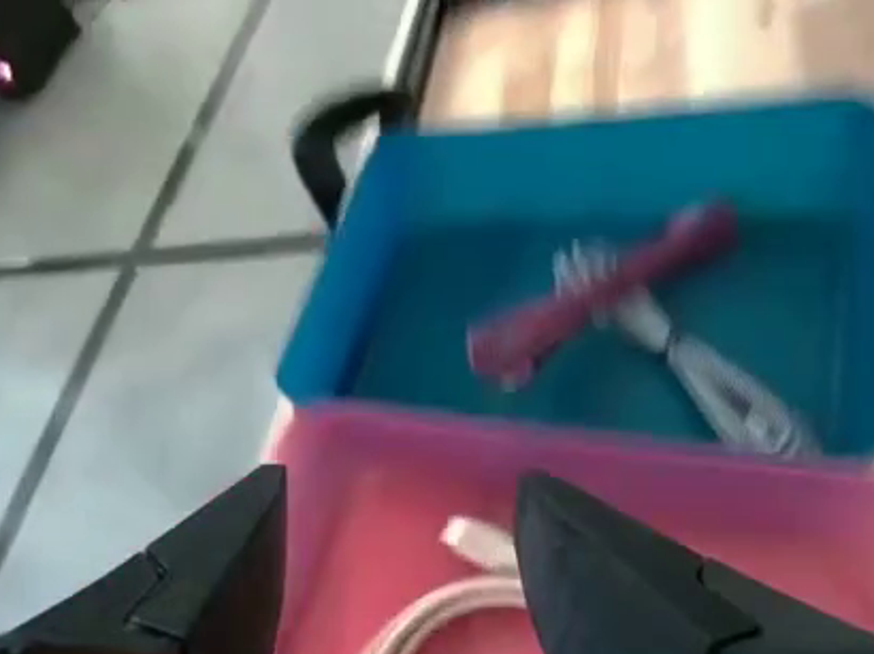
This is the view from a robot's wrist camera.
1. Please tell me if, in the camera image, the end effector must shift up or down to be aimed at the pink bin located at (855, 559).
down
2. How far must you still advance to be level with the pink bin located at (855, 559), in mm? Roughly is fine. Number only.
134
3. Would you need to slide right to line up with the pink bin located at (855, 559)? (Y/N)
Y
